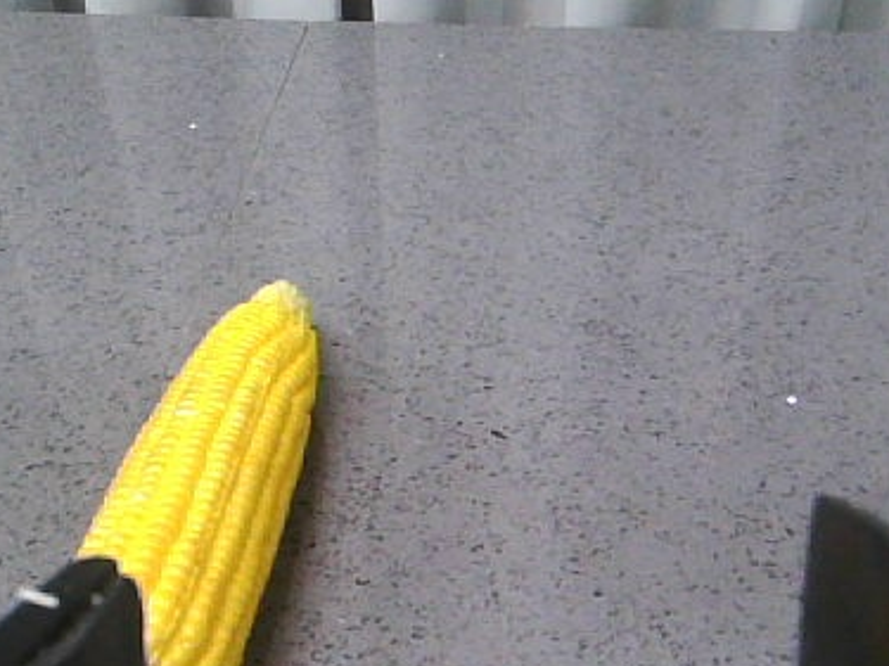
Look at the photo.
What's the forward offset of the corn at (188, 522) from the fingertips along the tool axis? approximately 6.6 inches
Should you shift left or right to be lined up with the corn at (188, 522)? left
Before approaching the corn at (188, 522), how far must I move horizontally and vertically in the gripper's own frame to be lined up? left by 2.9 inches and down by 3.5 inches
